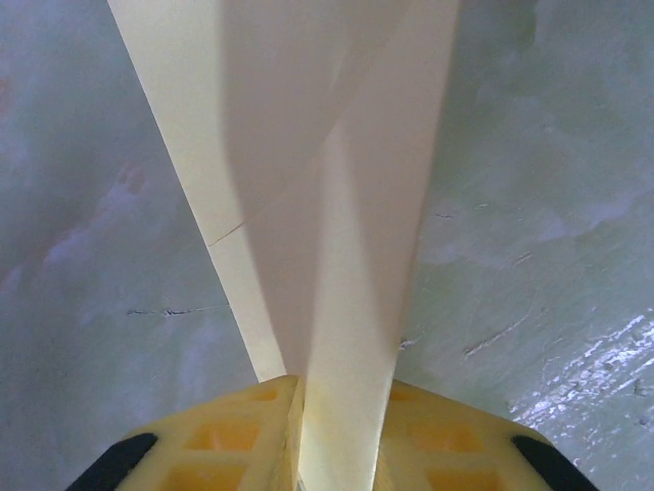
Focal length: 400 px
How far back from the lens is the folded paper seen at (327, 184) in centimeters? Approximately 10 centimetres.
Please give distance of the surface at (296, 15) from the folded paper seen at (327, 184). Give it in centimeters. Approximately 5 centimetres.
Which is more close to camera, the surface at (615, 165) or the surface at (121, 355)? The surface at (615, 165).
